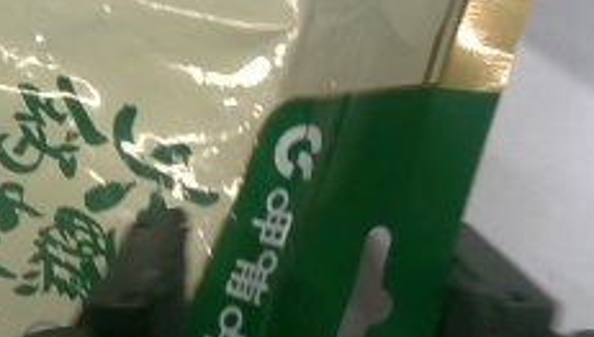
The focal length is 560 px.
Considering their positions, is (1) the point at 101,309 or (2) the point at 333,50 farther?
(2) the point at 333,50

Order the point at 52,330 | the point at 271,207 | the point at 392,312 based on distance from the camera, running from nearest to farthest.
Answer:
the point at 52,330
the point at 392,312
the point at 271,207

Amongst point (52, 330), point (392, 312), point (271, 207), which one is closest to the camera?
point (52, 330)

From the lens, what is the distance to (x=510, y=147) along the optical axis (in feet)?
0.424

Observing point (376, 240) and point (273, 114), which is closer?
point (376, 240)

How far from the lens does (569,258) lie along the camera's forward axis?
0.120 metres

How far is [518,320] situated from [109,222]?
7.9cm

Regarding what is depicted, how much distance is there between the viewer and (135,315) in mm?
68

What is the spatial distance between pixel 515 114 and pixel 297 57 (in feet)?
0.168

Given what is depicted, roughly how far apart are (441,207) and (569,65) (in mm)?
68

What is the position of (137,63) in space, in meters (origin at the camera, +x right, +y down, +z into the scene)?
(-0.036, -0.023, 0.124)

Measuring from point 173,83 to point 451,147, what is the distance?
0.062m

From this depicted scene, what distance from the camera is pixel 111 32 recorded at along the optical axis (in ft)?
0.412

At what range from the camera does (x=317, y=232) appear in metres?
0.103

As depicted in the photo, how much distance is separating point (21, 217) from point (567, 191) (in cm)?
11.6

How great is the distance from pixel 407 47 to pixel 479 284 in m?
0.049

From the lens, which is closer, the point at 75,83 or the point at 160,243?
the point at 160,243

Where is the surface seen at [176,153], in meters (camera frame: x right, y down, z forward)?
(-0.026, -0.003, 0.119)

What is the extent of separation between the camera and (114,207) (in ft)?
0.374

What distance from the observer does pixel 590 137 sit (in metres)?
0.130

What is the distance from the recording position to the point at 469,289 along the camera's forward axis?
0.072 m

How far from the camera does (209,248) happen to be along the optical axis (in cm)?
11.3

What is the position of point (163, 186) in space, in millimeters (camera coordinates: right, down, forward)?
(-28, 4, 117)
